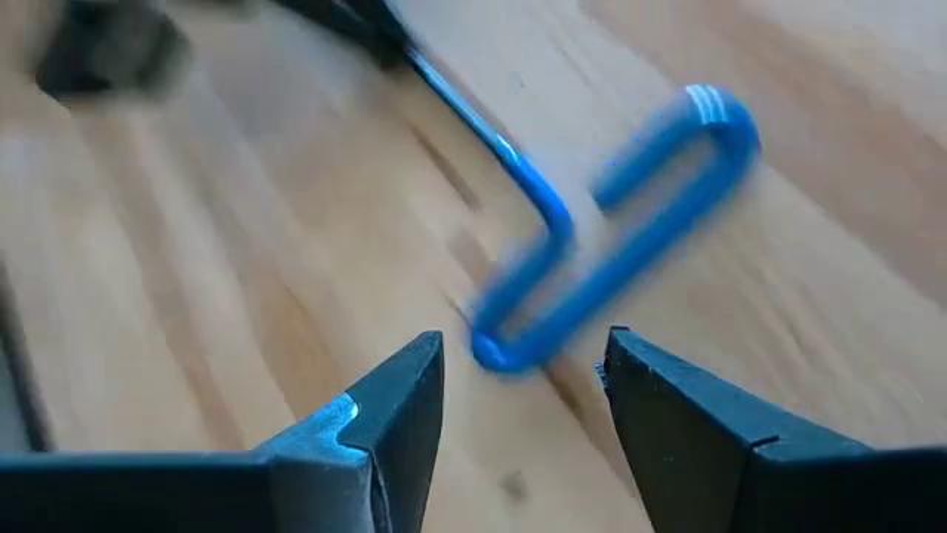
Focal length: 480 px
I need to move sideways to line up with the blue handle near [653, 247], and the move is 3.9cm right.
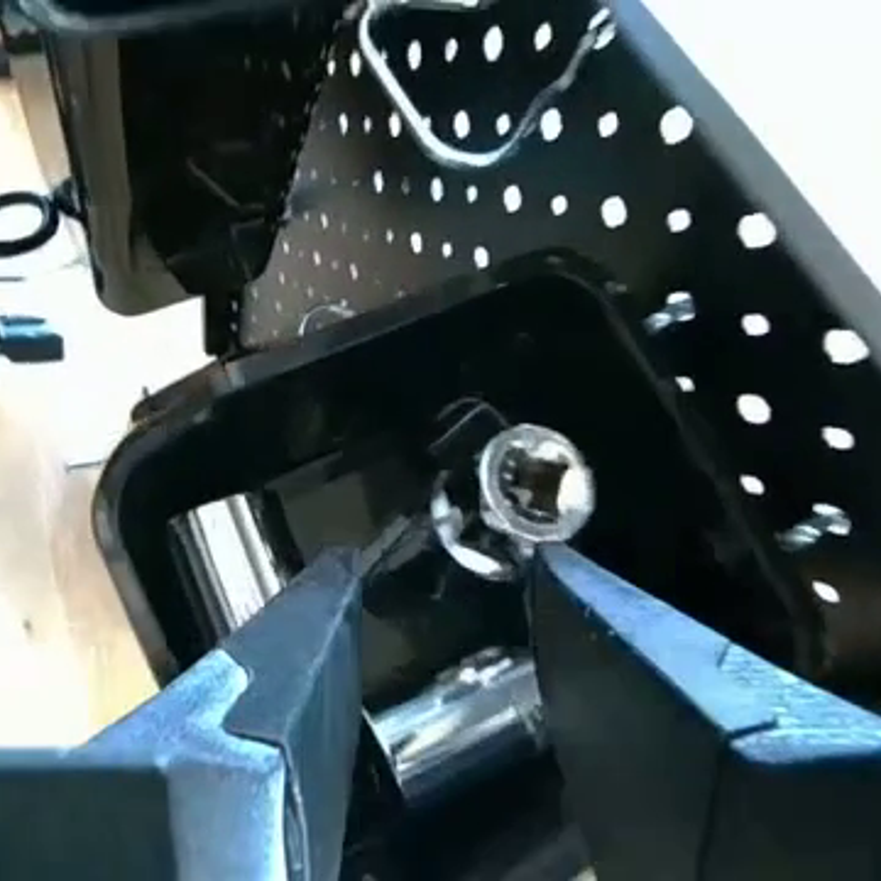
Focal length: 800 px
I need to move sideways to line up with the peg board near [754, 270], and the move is 5.4cm right.
